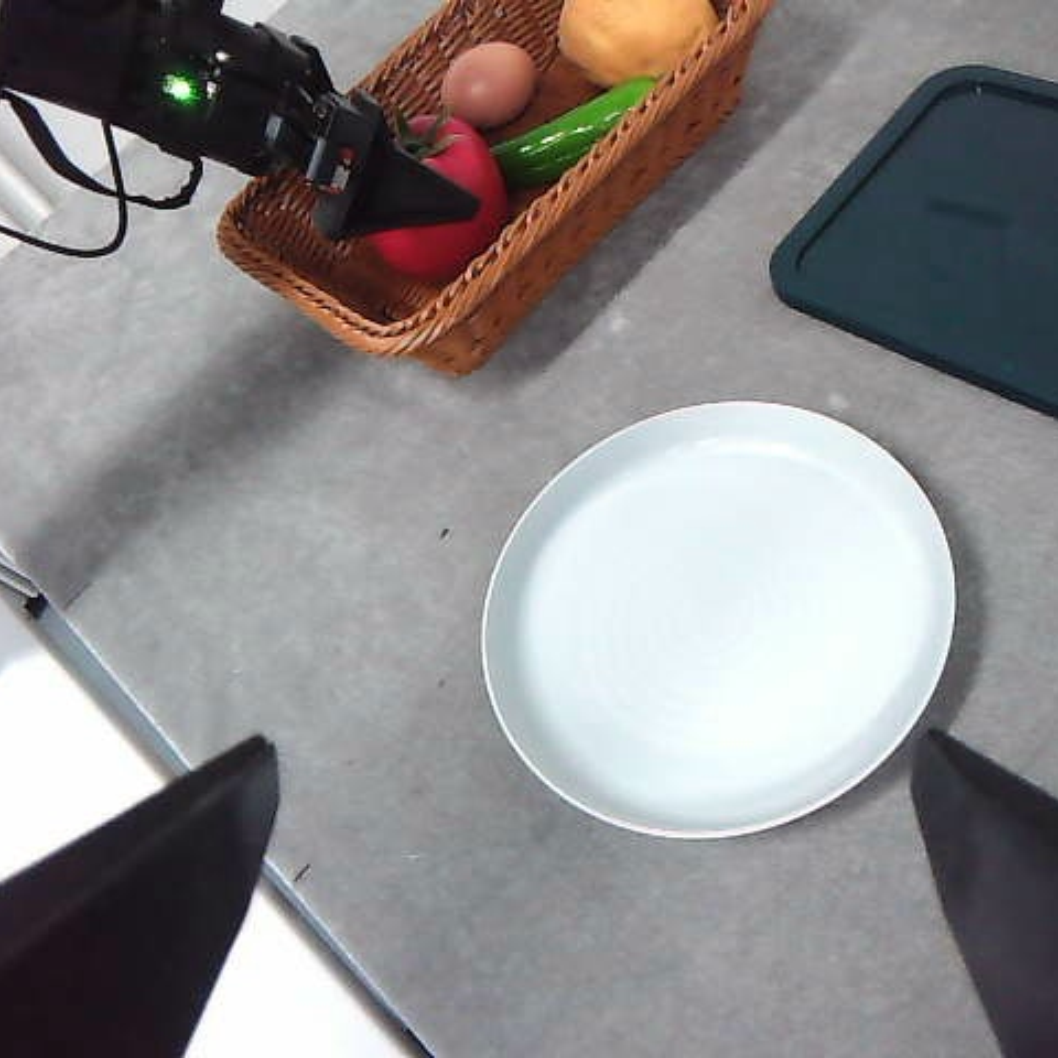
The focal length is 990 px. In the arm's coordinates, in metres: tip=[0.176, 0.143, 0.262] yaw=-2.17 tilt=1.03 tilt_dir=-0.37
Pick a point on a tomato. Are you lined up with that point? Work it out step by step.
Tomato: at (441, 250)
Going straight down, the gripper lands at: (865, 1051)
Gap right in the picture ≈ -0.151 m
Gap up in the picture ≈ 0.362 m
Picture right, in the arm's axes = (cos(yaw), sin(yaw)) = (cos(-2.17), sin(-2.17)) = (-0.564, -0.826)
Picture up, in the arm's axes = (-sin(yaw), cos(yaw)) = (0.826, -0.564)
Move = gap right × picture right + gap up × picture up = -0.151 × (-0.564, -0.826) + 0.362 × (0.826, -0.564) = (0.384, -0.079) m
Goal = tip + move = (0.176, 0.143) + (0.384, -0.079) = (0.560, 0.064) m
Distance to move = √(0.384² + (-0.079)²) = 0.392 m
Lined up (within 0.02 m)? 0.392 ≥ 0.02, so no
